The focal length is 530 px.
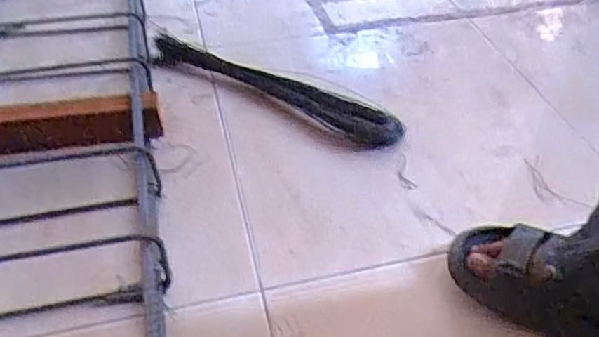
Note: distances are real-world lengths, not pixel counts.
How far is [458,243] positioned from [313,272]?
15.6 cm

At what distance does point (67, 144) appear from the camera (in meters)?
0.66

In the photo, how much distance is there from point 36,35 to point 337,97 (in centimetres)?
50.4

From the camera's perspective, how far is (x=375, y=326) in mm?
531

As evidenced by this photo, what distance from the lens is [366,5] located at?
0.86 meters

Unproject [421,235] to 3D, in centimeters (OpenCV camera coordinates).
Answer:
(13.9, 7.6, 60.1)

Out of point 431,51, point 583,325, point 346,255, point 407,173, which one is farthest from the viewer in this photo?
point 431,51

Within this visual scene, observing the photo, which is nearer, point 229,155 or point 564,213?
point 564,213

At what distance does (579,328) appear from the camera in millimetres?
489

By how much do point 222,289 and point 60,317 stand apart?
0.16m

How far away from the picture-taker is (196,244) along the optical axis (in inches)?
23.29

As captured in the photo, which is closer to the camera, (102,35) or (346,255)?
(346,255)

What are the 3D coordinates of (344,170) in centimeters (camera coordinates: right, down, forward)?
(5.6, 0.2, 66.0)

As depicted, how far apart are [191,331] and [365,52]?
0.52m

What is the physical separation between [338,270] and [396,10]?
511mm

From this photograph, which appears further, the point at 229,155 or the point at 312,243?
the point at 229,155

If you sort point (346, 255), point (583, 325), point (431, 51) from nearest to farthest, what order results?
1. point (583, 325)
2. point (346, 255)
3. point (431, 51)

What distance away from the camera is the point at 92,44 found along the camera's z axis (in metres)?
0.86

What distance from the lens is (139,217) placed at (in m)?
0.61

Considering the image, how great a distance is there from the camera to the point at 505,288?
0.51 m

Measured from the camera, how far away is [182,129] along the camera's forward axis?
722mm

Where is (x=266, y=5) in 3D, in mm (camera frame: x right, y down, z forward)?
(-53, -263, 856)

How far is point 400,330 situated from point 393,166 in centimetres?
21.0
